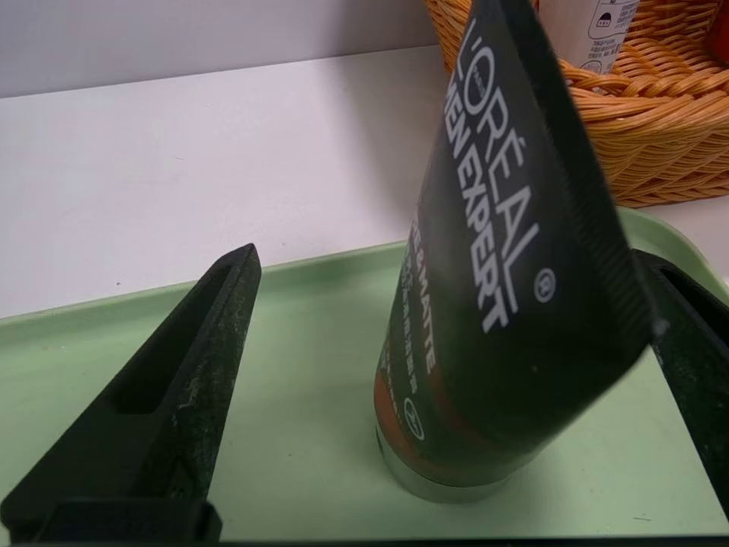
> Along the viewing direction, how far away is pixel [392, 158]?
That's 25.1 centimeters.
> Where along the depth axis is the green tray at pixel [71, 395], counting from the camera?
Its depth is about 17.7 centimeters.
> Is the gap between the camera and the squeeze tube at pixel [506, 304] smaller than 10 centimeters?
Yes.
